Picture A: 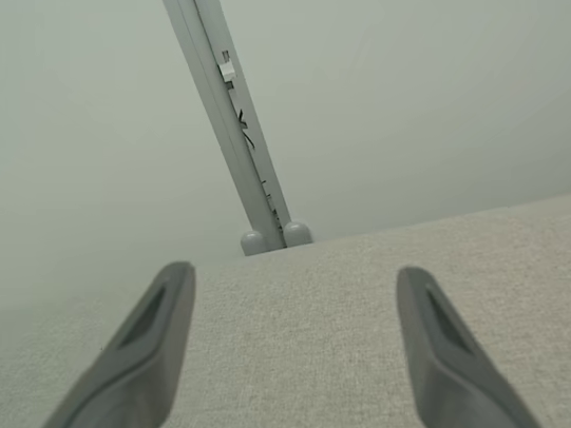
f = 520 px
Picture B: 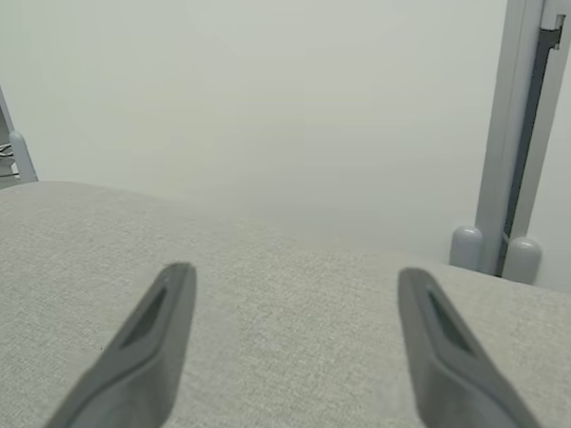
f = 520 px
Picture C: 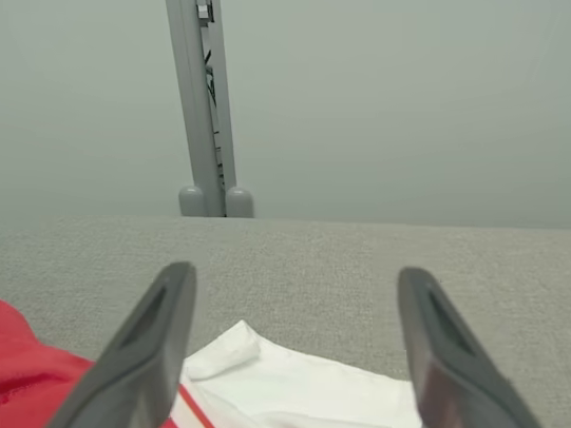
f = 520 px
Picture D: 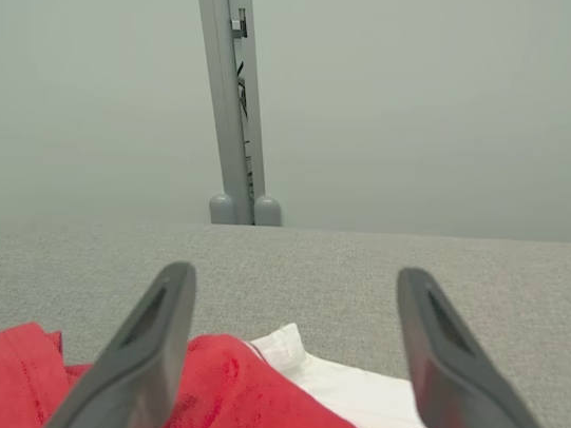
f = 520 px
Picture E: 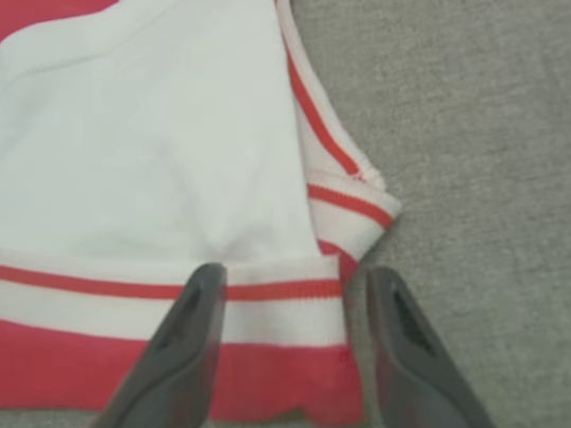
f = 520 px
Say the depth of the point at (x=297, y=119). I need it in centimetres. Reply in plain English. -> Close to 12.9 centimetres.
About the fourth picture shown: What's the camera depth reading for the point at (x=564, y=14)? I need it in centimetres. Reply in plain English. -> About 57.3 centimetres from the camera.
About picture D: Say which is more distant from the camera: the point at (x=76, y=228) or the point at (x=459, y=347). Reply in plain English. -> Probably the point at (x=76, y=228).
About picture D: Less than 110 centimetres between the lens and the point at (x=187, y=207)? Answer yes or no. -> Yes
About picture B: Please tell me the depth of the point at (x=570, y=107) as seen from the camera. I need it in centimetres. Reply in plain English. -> It's roughly 54.7 centimetres from the lens.
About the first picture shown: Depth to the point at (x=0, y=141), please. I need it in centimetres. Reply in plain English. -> Somewhere near 78.2 centimetres.
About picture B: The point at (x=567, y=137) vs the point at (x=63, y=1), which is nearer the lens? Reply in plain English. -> That's the point at (x=567, y=137).
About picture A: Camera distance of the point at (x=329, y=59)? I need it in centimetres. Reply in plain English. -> The depth is 65.4 centimetres.
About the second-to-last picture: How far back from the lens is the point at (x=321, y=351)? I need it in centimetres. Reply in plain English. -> The depth is 30.0 centimetres.
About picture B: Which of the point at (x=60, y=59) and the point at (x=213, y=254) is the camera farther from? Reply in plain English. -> That's the point at (x=60, y=59).
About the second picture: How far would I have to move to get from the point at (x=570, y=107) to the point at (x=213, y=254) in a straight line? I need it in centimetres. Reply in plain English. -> My estimate is 41.3 centimetres.
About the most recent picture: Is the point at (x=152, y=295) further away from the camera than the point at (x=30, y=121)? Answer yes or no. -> No
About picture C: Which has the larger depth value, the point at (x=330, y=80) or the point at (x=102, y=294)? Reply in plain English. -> The point at (x=330, y=80) is farther.
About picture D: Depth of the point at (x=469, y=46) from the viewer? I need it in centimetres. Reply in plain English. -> I'd say 61.2 centimetres.
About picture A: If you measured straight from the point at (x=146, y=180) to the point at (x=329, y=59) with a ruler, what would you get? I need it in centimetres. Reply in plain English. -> About 32.2 centimetres apart.
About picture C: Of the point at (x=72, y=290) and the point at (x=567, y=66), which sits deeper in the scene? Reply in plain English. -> The farther one is the point at (x=567, y=66).
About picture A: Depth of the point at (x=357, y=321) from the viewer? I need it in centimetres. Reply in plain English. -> I'd estimate 32.3 centimetres.
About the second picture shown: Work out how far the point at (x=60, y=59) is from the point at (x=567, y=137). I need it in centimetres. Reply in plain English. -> That's roughly 84.8 centimetres.
